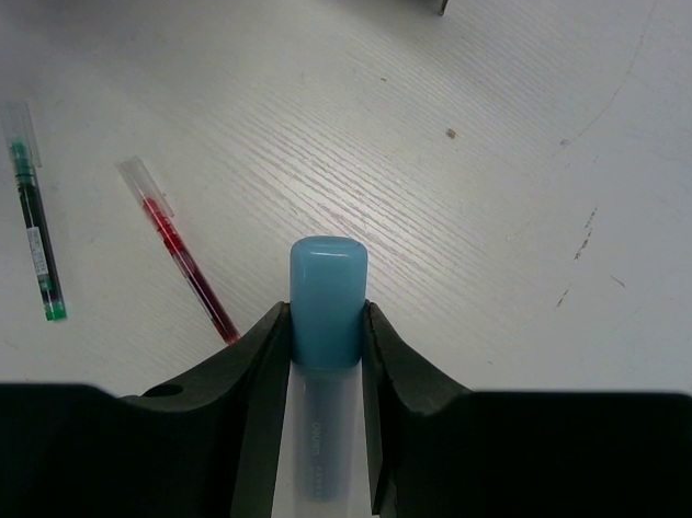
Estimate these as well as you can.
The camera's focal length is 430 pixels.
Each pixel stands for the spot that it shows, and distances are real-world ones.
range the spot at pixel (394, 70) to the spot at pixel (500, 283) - 153 millimetres
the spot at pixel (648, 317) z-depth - 274 millimetres
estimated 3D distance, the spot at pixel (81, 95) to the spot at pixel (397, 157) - 206 millimetres
